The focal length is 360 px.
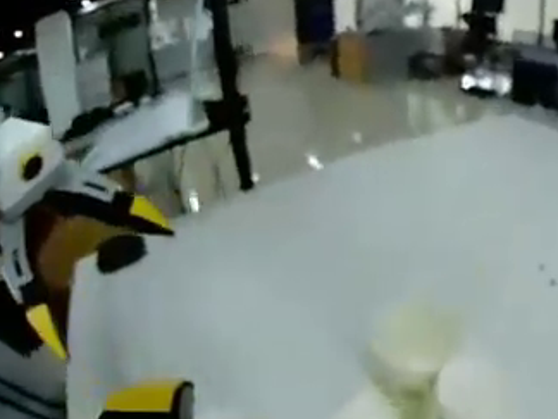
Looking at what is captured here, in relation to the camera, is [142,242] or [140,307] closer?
[140,307]

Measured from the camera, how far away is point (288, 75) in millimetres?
5407

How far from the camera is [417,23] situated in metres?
4.659

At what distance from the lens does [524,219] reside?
0.463 m

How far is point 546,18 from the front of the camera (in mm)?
3513

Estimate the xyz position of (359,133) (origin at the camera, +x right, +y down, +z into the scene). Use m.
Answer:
(0.743, -0.729, 3.398)

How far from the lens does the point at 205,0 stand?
1.883 feet

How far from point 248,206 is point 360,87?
4626 millimetres

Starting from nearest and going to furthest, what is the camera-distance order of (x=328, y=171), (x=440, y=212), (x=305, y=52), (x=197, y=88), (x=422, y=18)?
(x=440, y=212)
(x=197, y=88)
(x=328, y=171)
(x=422, y=18)
(x=305, y=52)

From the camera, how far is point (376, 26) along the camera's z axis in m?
4.905

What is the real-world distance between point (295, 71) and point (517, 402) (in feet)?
19.004

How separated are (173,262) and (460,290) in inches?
16.23

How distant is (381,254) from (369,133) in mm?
3072

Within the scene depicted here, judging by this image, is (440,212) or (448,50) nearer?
(440,212)

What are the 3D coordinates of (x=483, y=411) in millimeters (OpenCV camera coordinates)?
(120, 130, 180)

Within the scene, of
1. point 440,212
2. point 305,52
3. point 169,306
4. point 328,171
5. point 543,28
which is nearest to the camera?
point 169,306

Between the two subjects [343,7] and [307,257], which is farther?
[343,7]

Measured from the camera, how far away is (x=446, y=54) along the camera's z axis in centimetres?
436.1

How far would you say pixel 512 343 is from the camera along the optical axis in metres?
0.291

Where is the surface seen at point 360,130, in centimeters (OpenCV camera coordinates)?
(77.2, -77.8, 345.6)

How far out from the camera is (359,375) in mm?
316

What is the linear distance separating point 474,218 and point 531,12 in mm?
5167

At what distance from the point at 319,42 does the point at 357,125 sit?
2.447 m
